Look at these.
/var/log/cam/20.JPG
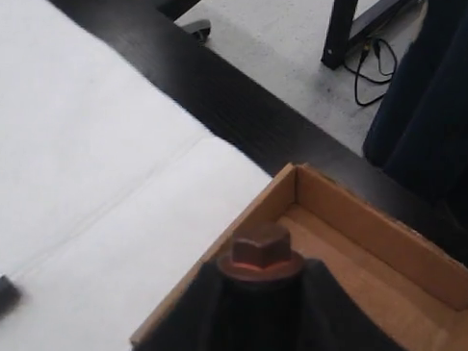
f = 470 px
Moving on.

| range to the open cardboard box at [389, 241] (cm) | 30.6 |
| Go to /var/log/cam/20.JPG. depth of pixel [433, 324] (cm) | 30.0 |
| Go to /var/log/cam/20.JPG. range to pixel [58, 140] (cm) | 38.5 |
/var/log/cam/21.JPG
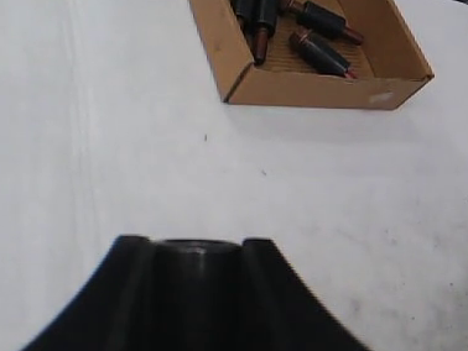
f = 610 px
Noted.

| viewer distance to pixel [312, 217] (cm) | 37.6 |
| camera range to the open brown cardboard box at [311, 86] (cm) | 40.0 |
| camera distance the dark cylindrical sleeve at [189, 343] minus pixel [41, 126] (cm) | -21.4 |
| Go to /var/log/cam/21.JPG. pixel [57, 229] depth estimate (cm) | 29.9 |
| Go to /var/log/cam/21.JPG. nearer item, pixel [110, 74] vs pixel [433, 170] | pixel [110, 74] |
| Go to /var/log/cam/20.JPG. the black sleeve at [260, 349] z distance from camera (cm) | 10.6 |
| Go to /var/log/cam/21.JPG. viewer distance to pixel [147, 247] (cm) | 11.0 |
